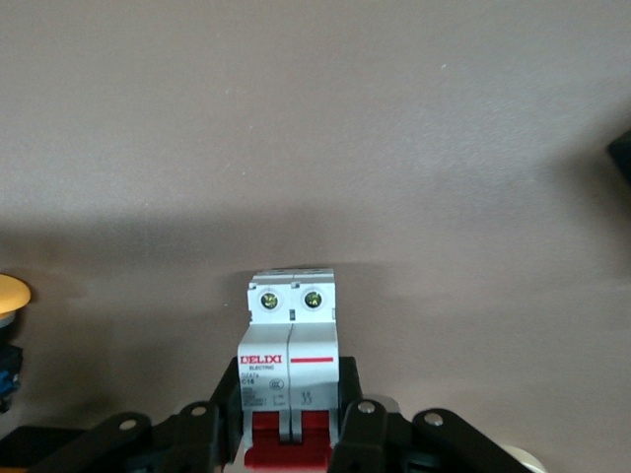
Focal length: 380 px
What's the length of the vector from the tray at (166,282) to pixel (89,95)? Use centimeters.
tray not found
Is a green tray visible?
no
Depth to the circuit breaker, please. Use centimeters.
13.9
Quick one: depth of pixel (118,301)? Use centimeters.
20.6
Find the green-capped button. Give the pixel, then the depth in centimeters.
not in this picture
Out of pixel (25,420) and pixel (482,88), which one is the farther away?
pixel (25,420)
